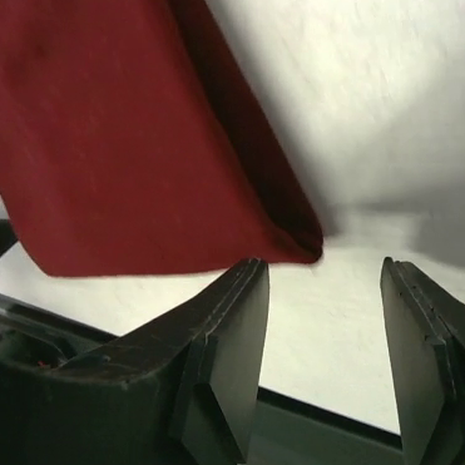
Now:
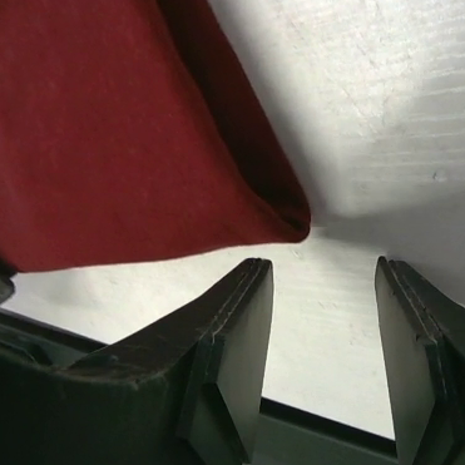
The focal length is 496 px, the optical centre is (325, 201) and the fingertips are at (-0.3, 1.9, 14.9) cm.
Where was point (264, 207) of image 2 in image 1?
[282, 233]
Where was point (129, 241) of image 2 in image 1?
[164, 256]
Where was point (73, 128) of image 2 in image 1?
[116, 157]
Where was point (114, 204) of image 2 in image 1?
[151, 225]
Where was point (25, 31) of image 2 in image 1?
[71, 76]
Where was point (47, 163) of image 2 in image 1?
[87, 187]
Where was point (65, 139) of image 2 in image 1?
[105, 169]
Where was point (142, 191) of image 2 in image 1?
[175, 217]
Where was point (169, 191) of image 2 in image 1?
[202, 216]
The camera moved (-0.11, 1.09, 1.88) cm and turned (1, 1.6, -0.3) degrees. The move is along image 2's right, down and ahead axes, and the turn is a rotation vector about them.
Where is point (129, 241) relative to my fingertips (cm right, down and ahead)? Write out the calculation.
Match in image 1: (164, 256)
Lens distortion: small
With the camera's turn undone = (164, 256) rotated by (-1, -1.6, 0.3) degrees = (148, 264)
Parallax in y = 264 − 241 = 23 px
Pixels from centre = 264 − 201 = 63 px
Depth = (focal length × move down − pixels from centre × move ahead) ÷ parallax = (496 × 1.09 − 63 × 1.88) ÷ 23 = (540.64 − 118.44) ÷ 23 = 422.2 ÷ 23 = 18.4 cm
Right of the camera = (x − centre x) × depth ÷ focal length = (129 − 325) × 18.4 ÷ 496 = -7.3 cm
Down from the camera = (y − centre y) × depth ÷ focal length = (241 − 201) × 18.4 ÷ 496 = 1.5 cm
From the fingertips = (right, down, depth) − fingertips = (-7.3, 1.5, 18.4) − (-0.3, 1.9, 14.9) = (-7.0, -0.4, 3.5) cm
Is that point where the fingertips would close? no
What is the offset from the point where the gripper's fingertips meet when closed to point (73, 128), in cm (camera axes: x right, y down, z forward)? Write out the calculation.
Match in image 1: (116, 157)
Lens distortion: small
With the camera's turn undone = (116, 157) rotated by (-1, -1.6, 0.3) degrees = (100, 164)
Parallax in y = 164 − 128 = 36 px
Pixels from centre = 164 − 201 = -37 px
Depth = (focal length × move down − pixels from centre × move ahead) ÷ parallax = (496 × 1.09 − (-37) × 1.88) ÷ 36 = (540.64 − (-69.56)) ÷ 36 = 610.2 ÷ 36 = 17.0 cm
Right of the camera ≈ -8.8 cm
Down from the camera ≈ -2.5 cm
From the fingertips = (right, down, depth) − fingertips = (-8.8, -2.5, 17.0) − (-0.3, 1.9, 14.9) = (-8.5, -4.4, 2.1) cm
Is that point where the fingertips would close? no
